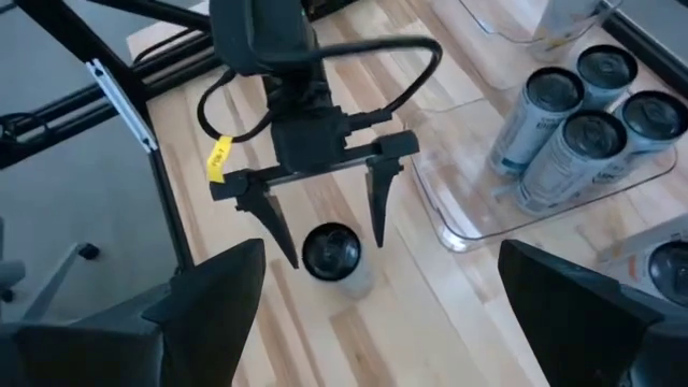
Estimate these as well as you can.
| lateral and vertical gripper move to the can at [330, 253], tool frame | left by 3 centimeters; down by 10 centimeters |
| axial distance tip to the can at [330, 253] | 18 centimeters |
